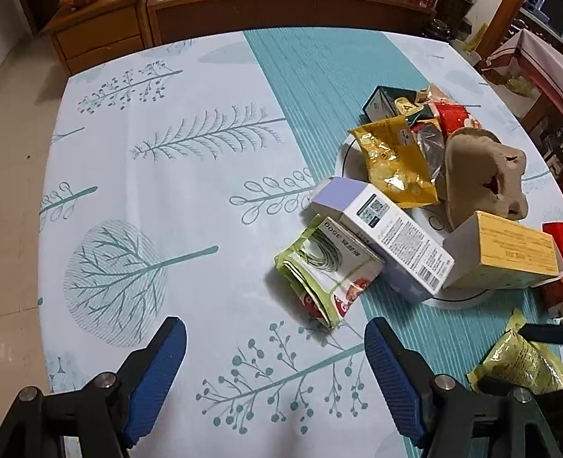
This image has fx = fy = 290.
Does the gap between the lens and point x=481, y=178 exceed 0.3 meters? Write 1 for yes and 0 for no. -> 0
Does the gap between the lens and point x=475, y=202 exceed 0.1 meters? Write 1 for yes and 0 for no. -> 1
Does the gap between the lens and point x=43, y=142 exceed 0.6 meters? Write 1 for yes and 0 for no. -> 1
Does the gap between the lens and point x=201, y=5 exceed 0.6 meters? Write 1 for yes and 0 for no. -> 1
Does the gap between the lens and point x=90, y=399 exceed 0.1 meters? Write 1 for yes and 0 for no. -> 0
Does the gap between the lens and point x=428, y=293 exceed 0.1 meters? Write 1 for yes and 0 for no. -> 1
